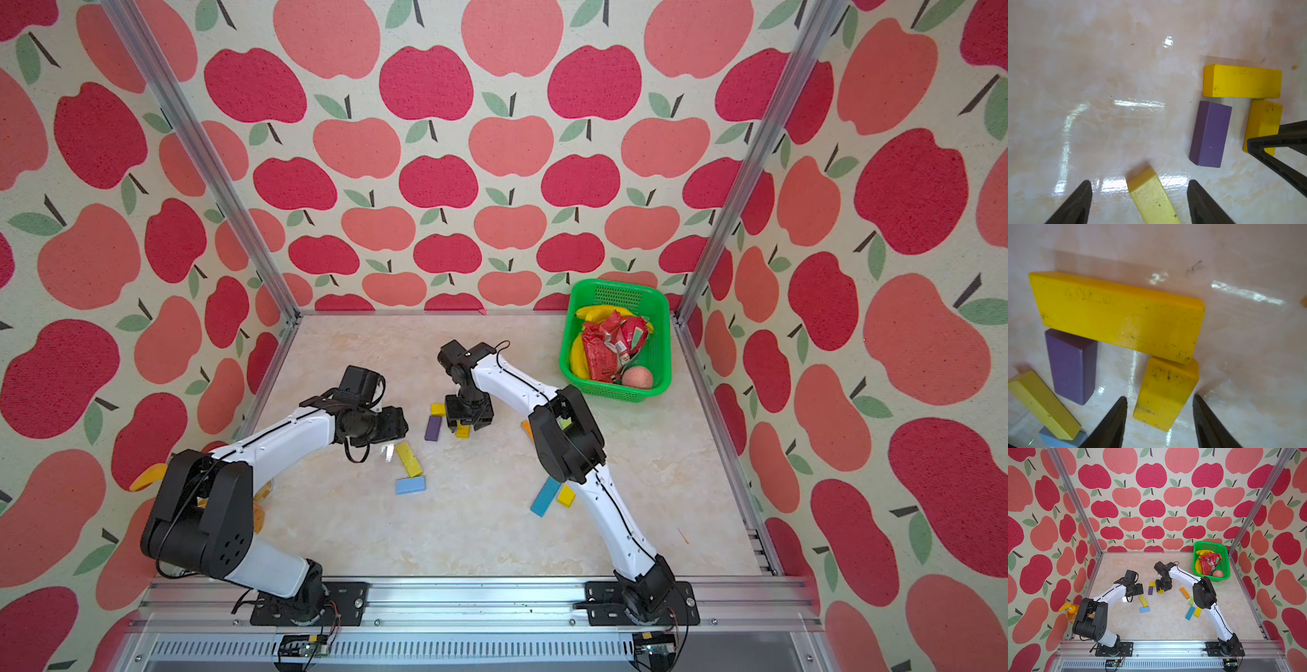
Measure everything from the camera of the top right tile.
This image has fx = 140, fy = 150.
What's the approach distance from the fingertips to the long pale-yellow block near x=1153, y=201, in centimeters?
1.7 cm
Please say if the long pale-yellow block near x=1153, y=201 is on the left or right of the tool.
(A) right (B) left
A
